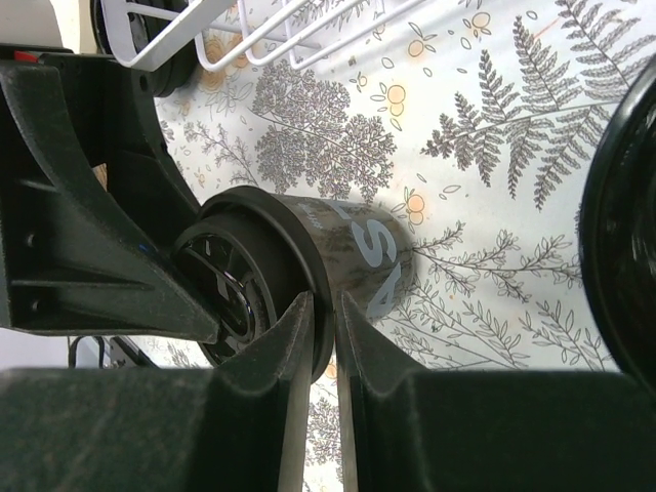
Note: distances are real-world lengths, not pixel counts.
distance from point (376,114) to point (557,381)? Roughly 21.3 centimeters in a straight line.
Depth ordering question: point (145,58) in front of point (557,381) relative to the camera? no
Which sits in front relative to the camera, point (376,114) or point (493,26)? Point (493,26) is closer.
